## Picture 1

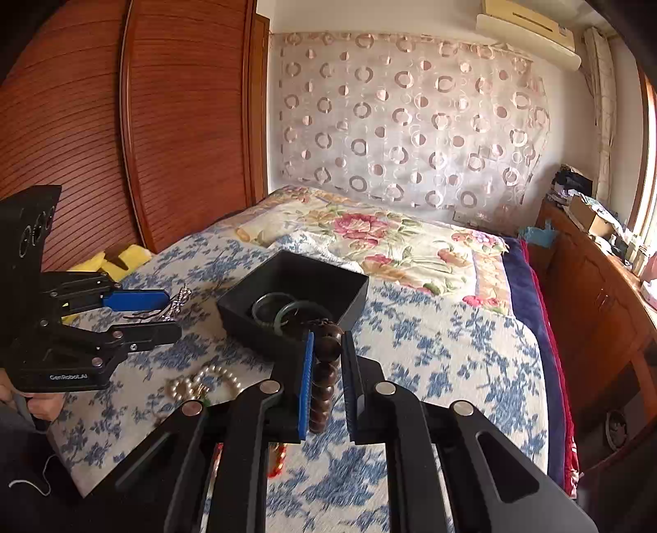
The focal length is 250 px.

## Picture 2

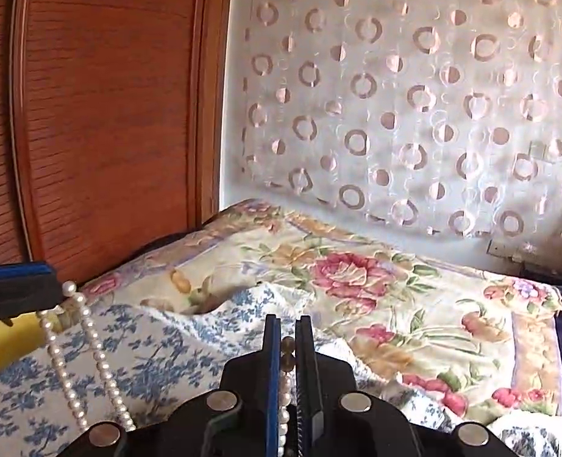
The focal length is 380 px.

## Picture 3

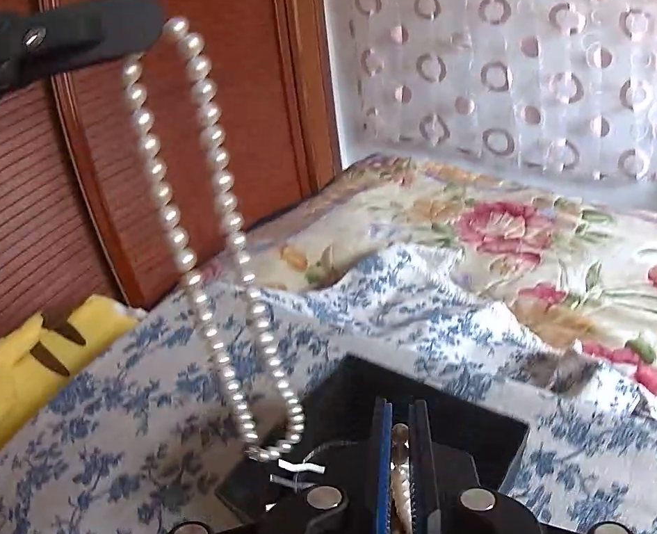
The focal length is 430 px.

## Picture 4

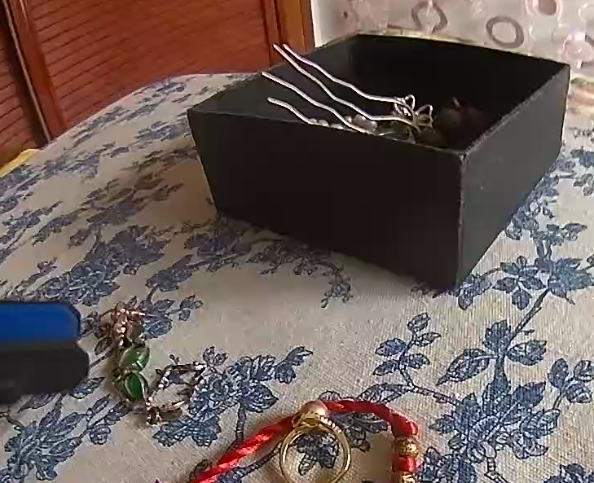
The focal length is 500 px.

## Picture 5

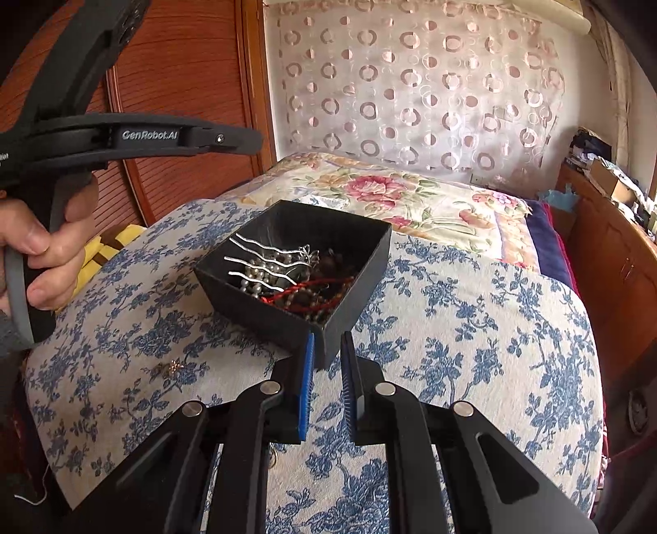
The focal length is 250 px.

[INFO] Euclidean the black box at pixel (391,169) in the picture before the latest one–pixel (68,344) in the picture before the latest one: 115mm
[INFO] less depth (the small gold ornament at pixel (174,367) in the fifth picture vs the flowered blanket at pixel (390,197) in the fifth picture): the small gold ornament
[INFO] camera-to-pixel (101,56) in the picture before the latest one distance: 952mm
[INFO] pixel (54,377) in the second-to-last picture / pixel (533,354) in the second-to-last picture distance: 153mm
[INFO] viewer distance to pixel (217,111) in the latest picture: 903mm
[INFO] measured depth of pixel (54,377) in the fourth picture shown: 141mm
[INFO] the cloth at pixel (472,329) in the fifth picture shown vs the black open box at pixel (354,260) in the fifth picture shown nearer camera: the cloth
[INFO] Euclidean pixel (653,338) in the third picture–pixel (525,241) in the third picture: 428mm
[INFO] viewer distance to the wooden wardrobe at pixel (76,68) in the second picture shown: 834mm
